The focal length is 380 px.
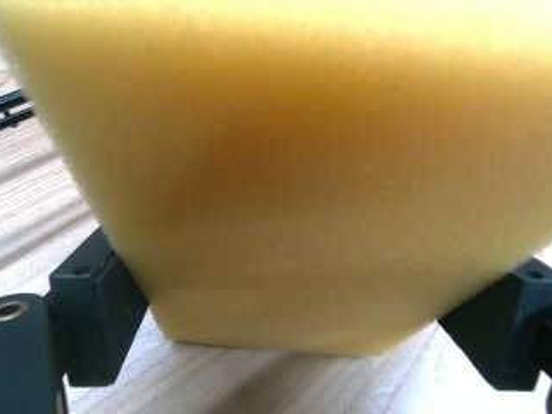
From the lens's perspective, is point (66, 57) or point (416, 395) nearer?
point (66, 57)

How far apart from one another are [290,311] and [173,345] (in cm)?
6.3

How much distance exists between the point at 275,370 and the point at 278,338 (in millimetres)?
35

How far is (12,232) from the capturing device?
134mm

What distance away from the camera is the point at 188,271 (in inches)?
2.46

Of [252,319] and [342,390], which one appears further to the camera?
[342,390]

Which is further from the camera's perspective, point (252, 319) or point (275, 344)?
point (275, 344)

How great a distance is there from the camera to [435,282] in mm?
64

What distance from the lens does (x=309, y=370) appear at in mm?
123

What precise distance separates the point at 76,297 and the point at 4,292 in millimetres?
85

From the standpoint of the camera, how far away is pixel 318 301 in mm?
71

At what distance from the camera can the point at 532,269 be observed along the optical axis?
2.82 inches

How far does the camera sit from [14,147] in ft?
0.504

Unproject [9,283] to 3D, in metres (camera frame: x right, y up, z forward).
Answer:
(-0.094, -0.027, 0.124)

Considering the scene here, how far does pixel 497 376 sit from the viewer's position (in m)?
0.075

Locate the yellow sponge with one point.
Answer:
(297, 173)

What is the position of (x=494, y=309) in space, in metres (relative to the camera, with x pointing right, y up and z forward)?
(0.042, -0.020, 0.075)
